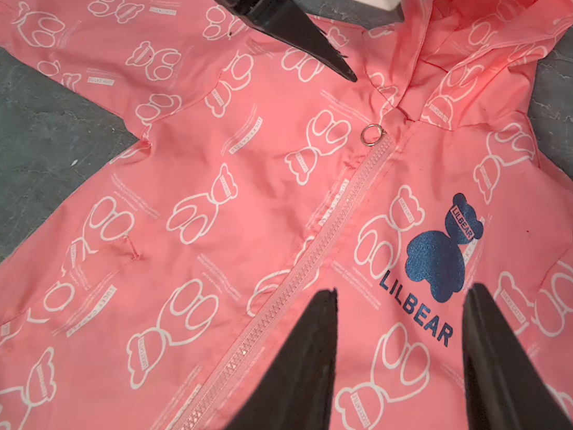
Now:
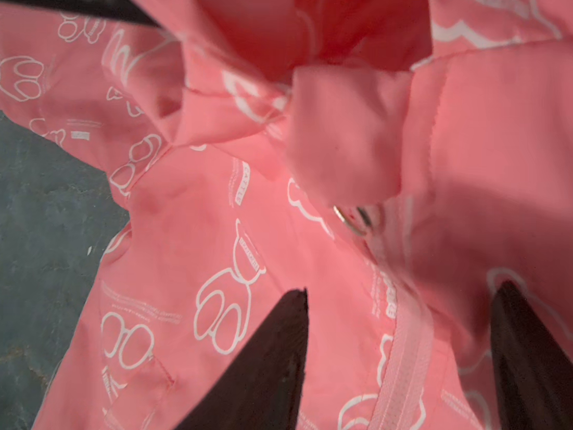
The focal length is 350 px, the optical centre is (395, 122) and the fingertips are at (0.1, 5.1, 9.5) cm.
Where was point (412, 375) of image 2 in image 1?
[320, 254]
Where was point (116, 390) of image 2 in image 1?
[86, 254]
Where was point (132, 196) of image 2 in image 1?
[155, 127]
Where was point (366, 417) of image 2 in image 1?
[277, 283]
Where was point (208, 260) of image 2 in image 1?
[195, 184]
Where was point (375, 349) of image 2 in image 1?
[300, 244]
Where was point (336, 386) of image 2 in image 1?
[264, 265]
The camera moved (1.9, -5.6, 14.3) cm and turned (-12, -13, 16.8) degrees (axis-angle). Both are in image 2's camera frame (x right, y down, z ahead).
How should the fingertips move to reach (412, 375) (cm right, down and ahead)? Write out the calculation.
Same point in image 1: (320, 254)
Lens distortion: small
Corrected for the turn = (320, 254) rotated by (12, 13, -16.8) degrees = (430, 179)
Shift in y = 179 - 375 = -196 px
Pixels from centre = 179 - 122 = 57 px
Depth = (focal length * move down - pixels from centre * move ahead) / shift = (350 * (-5.6) - 57 * 14.3) / (-196) = (-1960 - 815.1) / (-196) = -2775.1 / (-196) = 14.2 cm
Right of the camera: about 0.7 cm
Down from the camera: about 9.6 cm
Offset = (right, down, depth) - fingertips = (0.7, 9.6, 14.2) - (0.1, 5.1, 9.5) = (0.6, 4.5, 4.7) cm
Would closing now pinch that exact spot? no
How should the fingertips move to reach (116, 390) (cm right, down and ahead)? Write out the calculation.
Same point in image 1: (86, 254)
Lens distortion: small
Corrected for the turn = (86, 254) rotated by (12, 13, -16.8) degrees = (249, 220)
Shift in y = 220 - 390 = -170 px
Pixels from centre = 220 - 122 = 98 px
Depth = (focal length * move down - pixels from centre * move ahead) / shift = (350 * (-5.6) - 98 * 14.3) / (-170) = (-1960 - 1401.4) / (-170) = -3361.4 / (-170) = 19.8 cm
Right of the camera: about -15.8 cm
Down from the camera: about 14.1 cm
Offset = (right, down, depth) - fingertips = (-15.8, 14.1, 19.8) - (0.1, 5.1, 9.5) = (-15.9, 9.0, 10.3) cm
Would closing now pinch that exact spot? no
